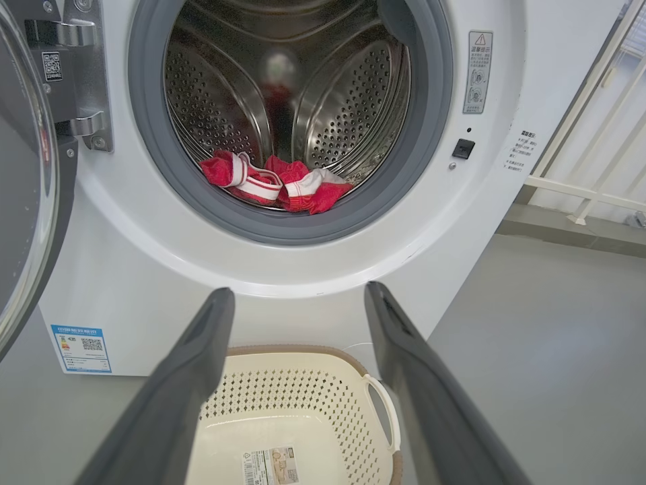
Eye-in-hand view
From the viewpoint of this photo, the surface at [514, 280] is 107.8 cm away.
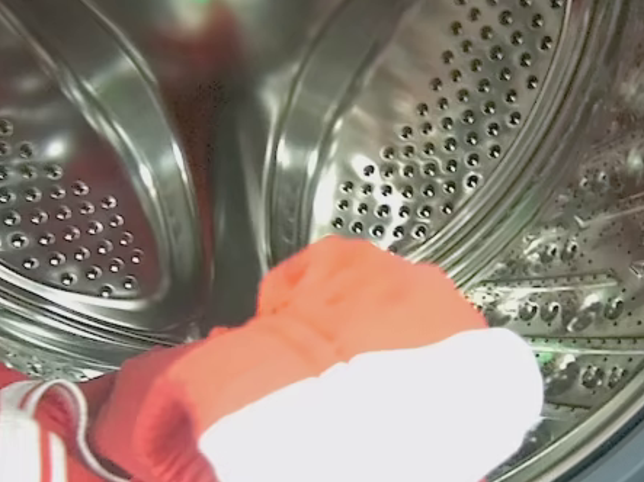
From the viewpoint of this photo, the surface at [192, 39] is 34.2 cm away.
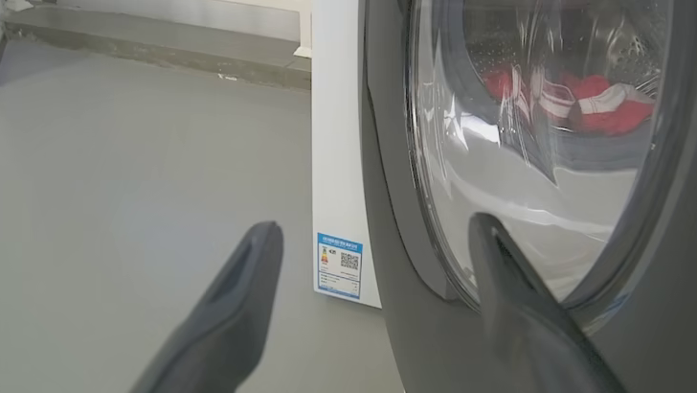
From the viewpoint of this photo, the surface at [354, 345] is 66.0 cm away.
